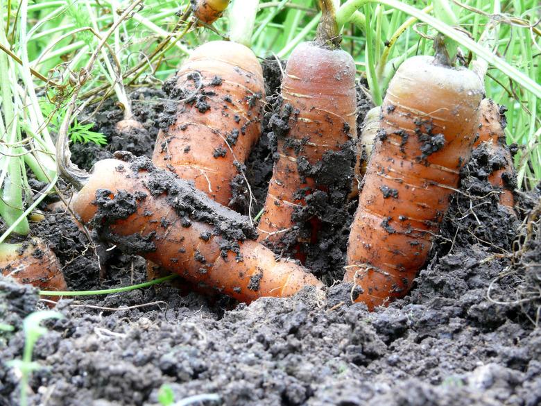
Estimate the distance from the camera to the carrot at 410,175. (in cm) Tell me briefly.
Answer:
The depth is 39.7 cm.
For this image, determine the depth of the green stem at 107,289. (in cm) Tell me briefly.
Answer:
Looks like 42.4 cm.
whats closer to the camera the surface at 249,112 or the surface at 100,224
Tell me briefly.
Answer:
The surface at 100,224 is in front.
How far back from the lens is the surface at 286,140 (cm)? Tell me briefly.
Answer:
Somewhere near 43.4 cm.
Say the depth of the surface at 323,200. (in cm) Tell me briefly.
Answer:
I'd say 43.5 cm.
how far is the carrot at 410,175 from the green stem at 107,289 in real life
(in cm) Tell me briefly.
Answer:
About 15.7 cm, straight-line.
